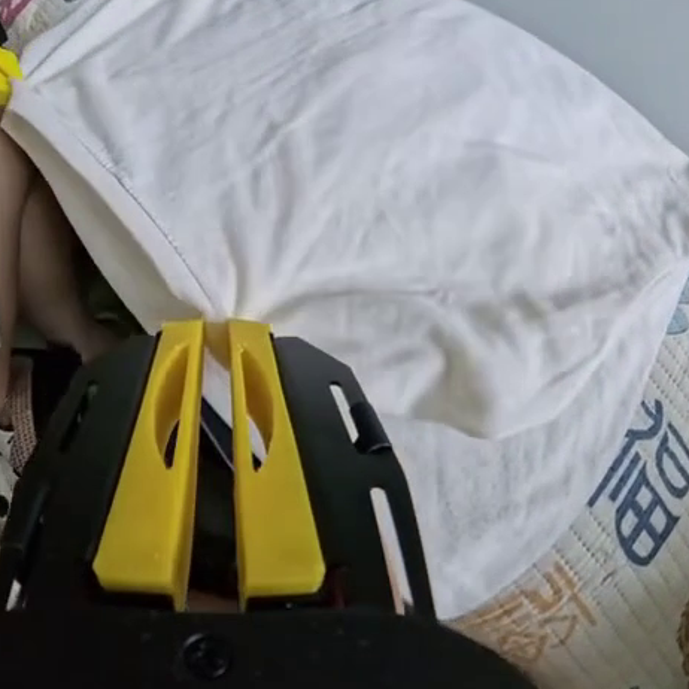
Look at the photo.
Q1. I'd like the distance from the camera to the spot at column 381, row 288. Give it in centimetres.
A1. About 23.5 centimetres.

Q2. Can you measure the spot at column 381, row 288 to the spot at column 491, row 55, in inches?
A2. roughly 9.8 inches

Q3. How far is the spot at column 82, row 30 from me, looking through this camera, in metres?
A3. The spot at column 82, row 30 sits about 0.316 metres away.

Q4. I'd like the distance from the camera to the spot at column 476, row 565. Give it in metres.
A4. Roughly 0.232 metres from the viewpoint.

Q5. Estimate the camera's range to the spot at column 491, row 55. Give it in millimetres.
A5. The depth is 307 millimetres.

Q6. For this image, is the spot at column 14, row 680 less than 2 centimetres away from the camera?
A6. no

